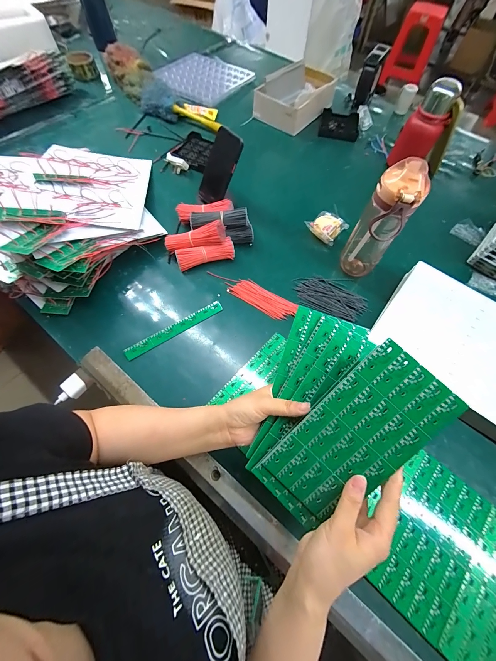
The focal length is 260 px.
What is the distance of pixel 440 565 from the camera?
1.094 ft

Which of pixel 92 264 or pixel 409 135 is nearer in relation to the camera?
pixel 92 264

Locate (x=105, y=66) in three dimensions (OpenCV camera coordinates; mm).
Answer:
(-468, -865, 838)

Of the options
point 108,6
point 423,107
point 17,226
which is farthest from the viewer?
point 108,6

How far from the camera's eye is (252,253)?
0.56 meters

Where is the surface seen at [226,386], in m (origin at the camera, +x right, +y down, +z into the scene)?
(-0.035, 0.094, 0.429)

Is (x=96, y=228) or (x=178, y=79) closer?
(x=96, y=228)

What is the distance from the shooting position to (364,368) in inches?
10.41

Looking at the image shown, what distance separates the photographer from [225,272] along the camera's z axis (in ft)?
1.77

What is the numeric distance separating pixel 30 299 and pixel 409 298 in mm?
719

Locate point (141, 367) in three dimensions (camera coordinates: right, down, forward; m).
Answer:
(-0.184, 0.064, 0.441)

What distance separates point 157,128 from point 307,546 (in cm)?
99.4

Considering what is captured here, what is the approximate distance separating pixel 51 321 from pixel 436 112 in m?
0.93

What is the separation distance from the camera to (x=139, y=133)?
730mm

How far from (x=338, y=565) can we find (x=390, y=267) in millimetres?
533

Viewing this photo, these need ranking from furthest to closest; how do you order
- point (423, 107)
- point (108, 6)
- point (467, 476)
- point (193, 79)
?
point (108, 6)
point (193, 79)
point (423, 107)
point (467, 476)

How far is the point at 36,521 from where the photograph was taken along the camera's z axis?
0.574ft

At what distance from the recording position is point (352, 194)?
67.4cm

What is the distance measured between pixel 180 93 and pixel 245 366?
902 millimetres

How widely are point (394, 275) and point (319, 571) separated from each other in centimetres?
52.5

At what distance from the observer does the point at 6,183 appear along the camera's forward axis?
47.0cm

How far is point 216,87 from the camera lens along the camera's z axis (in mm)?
829

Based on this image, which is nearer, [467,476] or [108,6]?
[467,476]
